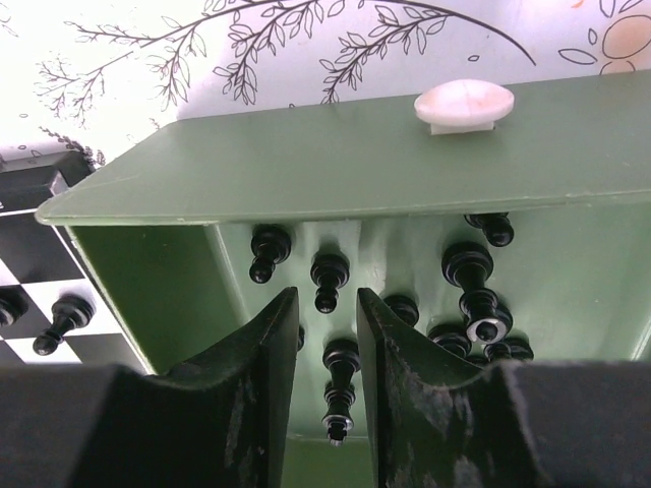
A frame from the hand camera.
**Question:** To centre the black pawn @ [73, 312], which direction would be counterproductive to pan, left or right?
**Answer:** right

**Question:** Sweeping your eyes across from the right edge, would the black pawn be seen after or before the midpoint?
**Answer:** after

